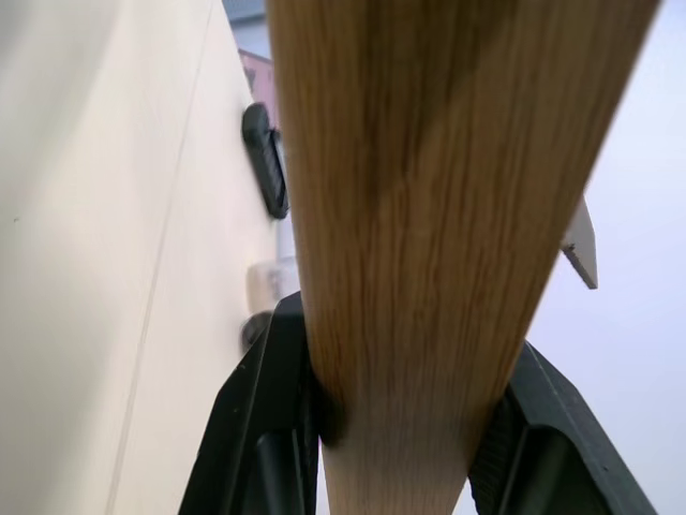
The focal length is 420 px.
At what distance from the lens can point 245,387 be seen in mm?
61

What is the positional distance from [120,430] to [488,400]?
0.24m

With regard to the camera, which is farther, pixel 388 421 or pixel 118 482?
pixel 118 482

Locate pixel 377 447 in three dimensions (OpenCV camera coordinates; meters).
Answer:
(0.007, 0.031, 0.069)

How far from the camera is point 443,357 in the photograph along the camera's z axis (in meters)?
0.06

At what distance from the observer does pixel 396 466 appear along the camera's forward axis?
0.237 ft

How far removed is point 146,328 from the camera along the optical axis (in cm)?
28.4

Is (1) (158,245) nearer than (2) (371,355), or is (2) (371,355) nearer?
(2) (371,355)

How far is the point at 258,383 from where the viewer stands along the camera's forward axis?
0.202 ft

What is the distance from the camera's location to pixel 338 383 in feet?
0.20

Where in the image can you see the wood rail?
(429, 215)

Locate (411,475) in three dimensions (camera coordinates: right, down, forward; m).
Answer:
(0.013, 0.039, 0.074)

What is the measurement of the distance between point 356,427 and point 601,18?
6.0 centimetres

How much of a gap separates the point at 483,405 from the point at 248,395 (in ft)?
0.11

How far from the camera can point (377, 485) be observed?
0.255ft

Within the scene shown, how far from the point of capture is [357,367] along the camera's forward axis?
0.191 feet

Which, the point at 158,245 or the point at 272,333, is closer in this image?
the point at 272,333
